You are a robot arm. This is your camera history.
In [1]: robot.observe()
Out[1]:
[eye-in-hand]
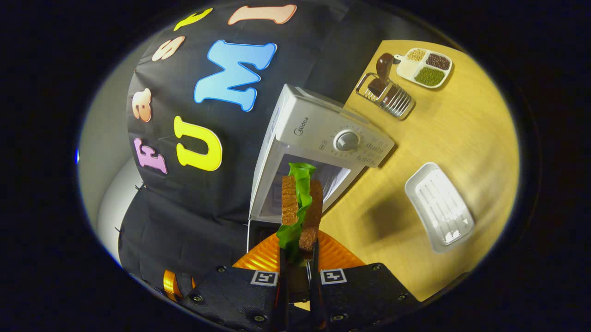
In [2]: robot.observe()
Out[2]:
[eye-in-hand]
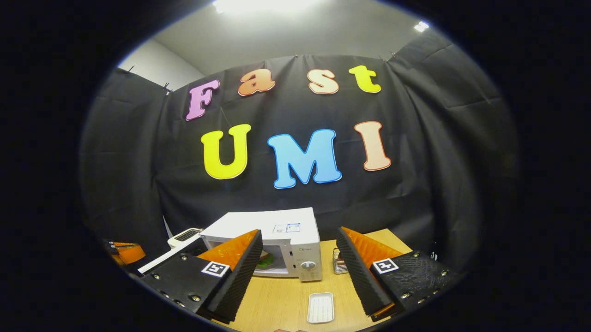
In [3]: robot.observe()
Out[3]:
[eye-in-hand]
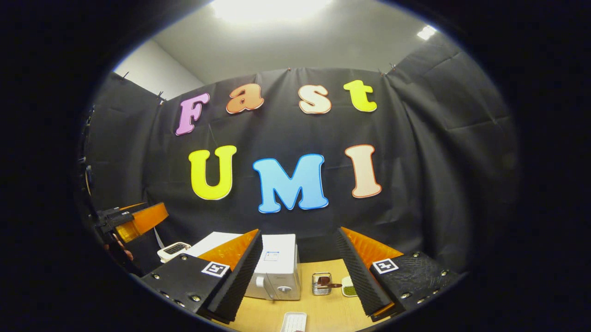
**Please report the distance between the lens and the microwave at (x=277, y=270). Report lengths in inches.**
12.8 inches

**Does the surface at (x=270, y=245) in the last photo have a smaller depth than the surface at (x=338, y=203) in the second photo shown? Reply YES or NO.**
YES

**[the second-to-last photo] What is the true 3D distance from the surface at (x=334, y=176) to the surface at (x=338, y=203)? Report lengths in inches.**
6.2 inches

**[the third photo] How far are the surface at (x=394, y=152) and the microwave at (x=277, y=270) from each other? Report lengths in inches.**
32.8 inches

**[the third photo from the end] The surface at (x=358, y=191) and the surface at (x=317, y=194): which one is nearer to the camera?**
The surface at (x=317, y=194)

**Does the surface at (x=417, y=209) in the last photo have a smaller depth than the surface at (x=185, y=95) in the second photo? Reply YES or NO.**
YES

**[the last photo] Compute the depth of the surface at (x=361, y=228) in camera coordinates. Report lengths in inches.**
26.4 inches

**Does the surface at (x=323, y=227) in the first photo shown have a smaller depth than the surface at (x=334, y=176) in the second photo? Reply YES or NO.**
YES

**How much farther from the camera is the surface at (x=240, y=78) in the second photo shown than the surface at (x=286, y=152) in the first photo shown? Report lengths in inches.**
17.9 inches

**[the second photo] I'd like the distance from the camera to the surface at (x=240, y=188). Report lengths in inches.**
27.5 inches

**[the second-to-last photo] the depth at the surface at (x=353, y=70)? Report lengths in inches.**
28.6 inches

